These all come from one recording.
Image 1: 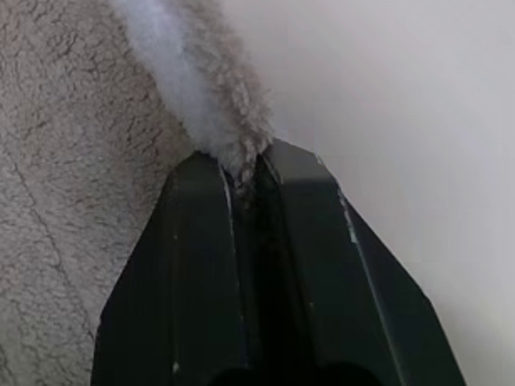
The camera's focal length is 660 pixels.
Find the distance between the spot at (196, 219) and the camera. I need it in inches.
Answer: 2.9 inches.
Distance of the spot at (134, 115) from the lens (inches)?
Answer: 4.0 inches.
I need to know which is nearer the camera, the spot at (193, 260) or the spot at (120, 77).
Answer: The spot at (193, 260).
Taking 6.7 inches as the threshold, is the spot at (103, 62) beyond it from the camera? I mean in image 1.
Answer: No.
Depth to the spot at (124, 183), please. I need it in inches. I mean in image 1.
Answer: 3.9 inches.
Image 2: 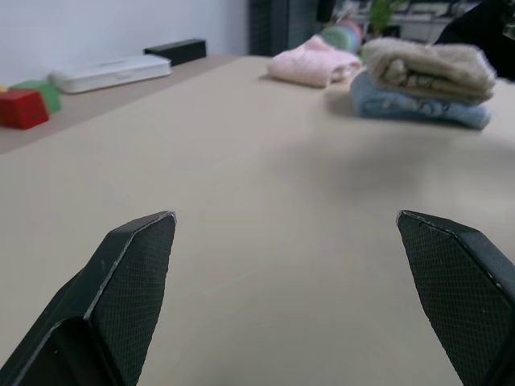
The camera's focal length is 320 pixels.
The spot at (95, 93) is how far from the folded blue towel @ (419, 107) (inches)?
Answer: 19.5 inches.
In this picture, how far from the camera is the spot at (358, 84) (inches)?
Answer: 17.5 inches.
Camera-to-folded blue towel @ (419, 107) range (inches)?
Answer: 15.6 inches.
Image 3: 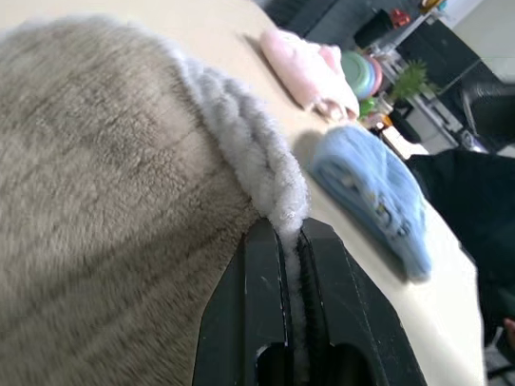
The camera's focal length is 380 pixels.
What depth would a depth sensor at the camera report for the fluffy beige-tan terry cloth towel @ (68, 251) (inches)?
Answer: 3.3 inches.
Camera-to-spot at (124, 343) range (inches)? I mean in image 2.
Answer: 2.6 inches.
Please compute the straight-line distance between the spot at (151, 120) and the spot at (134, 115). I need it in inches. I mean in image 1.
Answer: 0.1 inches.
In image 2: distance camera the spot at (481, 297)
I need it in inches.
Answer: 2.5 inches.
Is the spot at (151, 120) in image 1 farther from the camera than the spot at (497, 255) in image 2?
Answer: Yes.
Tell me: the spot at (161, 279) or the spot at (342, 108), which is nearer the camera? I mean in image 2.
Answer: The spot at (161, 279).
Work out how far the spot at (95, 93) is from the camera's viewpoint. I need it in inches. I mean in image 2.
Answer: 20.6 inches.
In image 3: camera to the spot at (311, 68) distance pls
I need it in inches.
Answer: 19.1 inches.
